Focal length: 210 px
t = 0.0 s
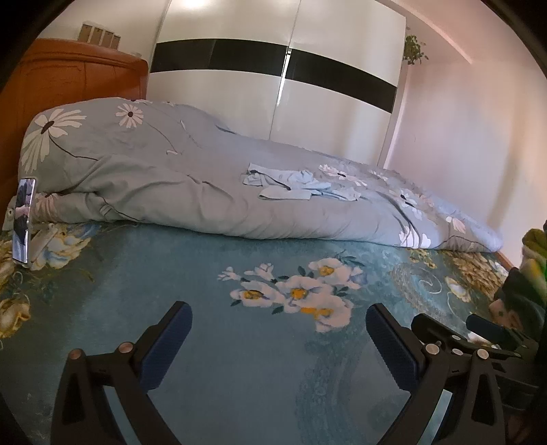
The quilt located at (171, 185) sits 33.6 cm from the camera.
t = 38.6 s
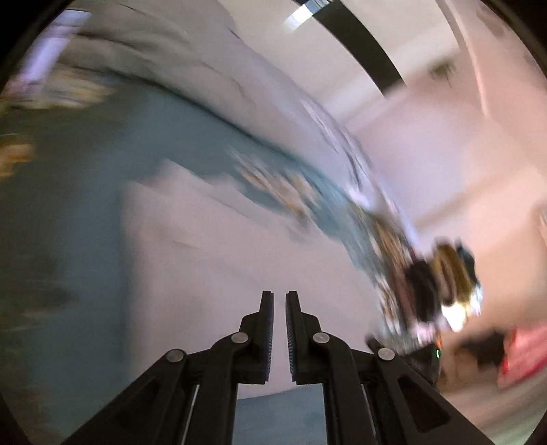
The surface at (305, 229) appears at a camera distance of 35.5 cm.
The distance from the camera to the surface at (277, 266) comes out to 27.0 cm.
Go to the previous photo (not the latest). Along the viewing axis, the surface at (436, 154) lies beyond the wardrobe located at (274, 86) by 66.1 cm.
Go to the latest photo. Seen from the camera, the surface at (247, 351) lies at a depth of 7.1 cm.
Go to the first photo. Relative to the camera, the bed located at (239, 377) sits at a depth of 16.9 cm.
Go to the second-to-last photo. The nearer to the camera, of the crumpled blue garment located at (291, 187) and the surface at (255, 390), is the surface at (255, 390).
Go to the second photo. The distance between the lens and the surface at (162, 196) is 20.1 cm.
